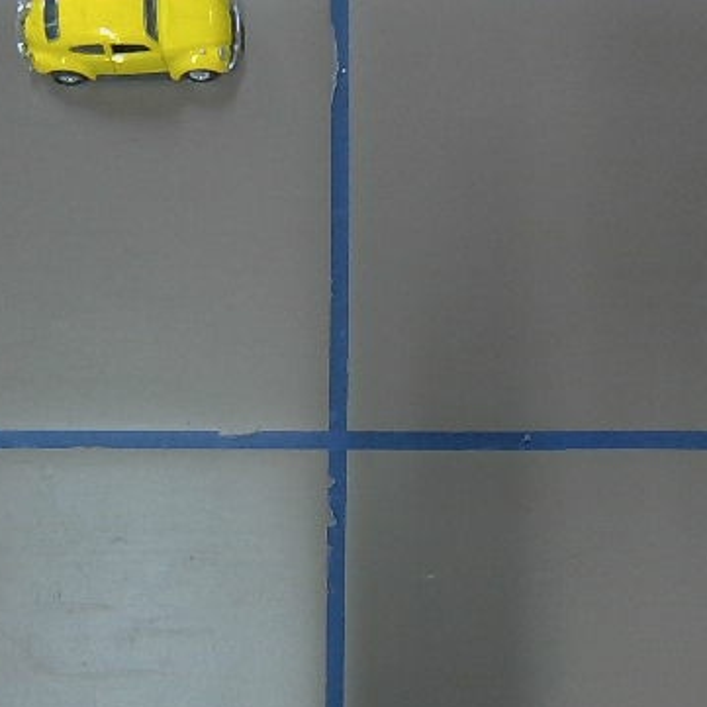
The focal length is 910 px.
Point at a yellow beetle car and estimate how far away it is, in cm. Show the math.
Pixel: (77, 42)
Edge pixels: (18, 42), (241, 42)
Span in pixels = 241 - 18 = 223 px
Actual span ≈ 11.6 cm
Depth = focal length * actual span / span in pixels = 910 * 11.6 / 223 = 47.3 cm
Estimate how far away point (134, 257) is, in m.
0.489
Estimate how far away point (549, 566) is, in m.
0.496
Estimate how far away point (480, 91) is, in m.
0.482
